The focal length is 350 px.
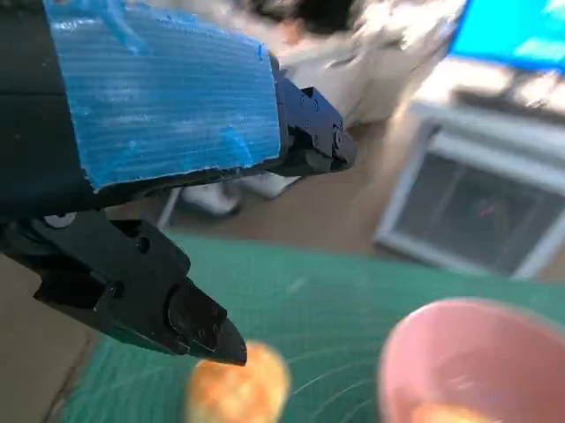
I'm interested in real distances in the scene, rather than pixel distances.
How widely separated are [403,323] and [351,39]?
1374 millimetres

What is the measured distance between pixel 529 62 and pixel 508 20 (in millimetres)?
123

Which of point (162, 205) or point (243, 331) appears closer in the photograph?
point (243, 331)

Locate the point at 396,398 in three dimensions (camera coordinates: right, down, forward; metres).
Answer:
(0.080, 0.128, 0.237)

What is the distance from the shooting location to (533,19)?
0.872 metres

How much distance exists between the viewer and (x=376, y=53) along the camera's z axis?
1598mm

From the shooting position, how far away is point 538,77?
967 millimetres

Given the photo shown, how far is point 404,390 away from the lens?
248 mm

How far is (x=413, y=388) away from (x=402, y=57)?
1.821 meters

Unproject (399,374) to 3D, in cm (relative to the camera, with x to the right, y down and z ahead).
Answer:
(8.5, 11.5, 24.6)

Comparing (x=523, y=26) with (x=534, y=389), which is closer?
(x=534, y=389)

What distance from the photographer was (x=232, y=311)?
0.315 m

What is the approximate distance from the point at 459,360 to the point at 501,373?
0.031 meters

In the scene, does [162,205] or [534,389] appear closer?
[534,389]

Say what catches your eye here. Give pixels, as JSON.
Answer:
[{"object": "bowl", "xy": [440, 338]}, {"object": "bun", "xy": [238, 388]}]

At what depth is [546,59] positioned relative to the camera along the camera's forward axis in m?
0.899

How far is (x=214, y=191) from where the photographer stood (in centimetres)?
141.9

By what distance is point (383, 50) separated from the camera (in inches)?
63.88
